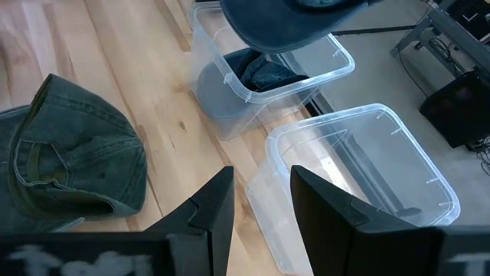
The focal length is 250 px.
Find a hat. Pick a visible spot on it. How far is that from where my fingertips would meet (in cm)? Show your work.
Where the fingertips would meet: at (268, 180), depth: about 10.9 cm
Hat: at (73, 159), depth: about 32.7 cm
Forward = object depth - fingertip depth = 32.7 - 10.9 = 21.8 cm
Right of the fingertips: about -23.6 cm
Down from the fingertips: about 1.0 cm
Distance = sqrt(forward^2 + right^2 + down^2) = sqrt(21.8^2 + (-23.6)^2 + 1.0^2) = 32.1 cm
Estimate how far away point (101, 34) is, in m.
0.466
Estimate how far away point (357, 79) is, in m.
2.211
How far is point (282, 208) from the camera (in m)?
0.318
